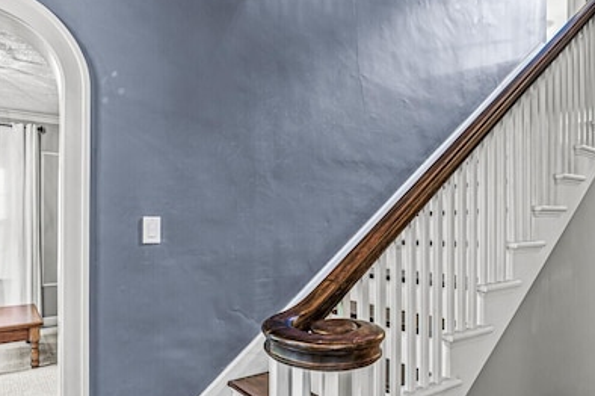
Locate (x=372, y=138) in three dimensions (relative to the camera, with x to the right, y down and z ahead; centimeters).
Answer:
(46, -36, 274)

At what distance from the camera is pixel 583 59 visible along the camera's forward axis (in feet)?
7.87

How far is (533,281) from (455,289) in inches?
24.5

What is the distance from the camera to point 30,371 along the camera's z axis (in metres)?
3.76

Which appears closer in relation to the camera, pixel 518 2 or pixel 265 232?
pixel 265 232

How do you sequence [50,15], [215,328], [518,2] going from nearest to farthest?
[50,15], [215,328], [518,2]

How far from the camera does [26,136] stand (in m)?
5.15

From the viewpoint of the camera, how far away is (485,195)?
6.00 feet

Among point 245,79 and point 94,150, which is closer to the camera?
point 94,150

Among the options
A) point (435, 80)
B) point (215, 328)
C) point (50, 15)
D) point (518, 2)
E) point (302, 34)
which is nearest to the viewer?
point (50, 15)

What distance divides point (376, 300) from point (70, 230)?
3.95 ft

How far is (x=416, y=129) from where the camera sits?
2.99m

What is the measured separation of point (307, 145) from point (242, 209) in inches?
20.8

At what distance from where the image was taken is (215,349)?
2066mm

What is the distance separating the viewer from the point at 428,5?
3.08 m

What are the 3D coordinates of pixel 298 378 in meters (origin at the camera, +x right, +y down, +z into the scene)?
(0.00, 0.45, 1.08)

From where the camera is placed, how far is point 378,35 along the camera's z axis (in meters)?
2.80

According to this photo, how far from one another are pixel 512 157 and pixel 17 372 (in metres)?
4.05

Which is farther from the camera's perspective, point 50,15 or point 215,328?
point 215,328

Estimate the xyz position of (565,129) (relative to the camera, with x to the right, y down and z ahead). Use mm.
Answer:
(1388, -351, 2258)

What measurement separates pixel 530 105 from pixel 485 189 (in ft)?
1.75

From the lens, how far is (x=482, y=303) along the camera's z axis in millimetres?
1758

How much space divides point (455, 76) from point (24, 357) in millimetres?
4413
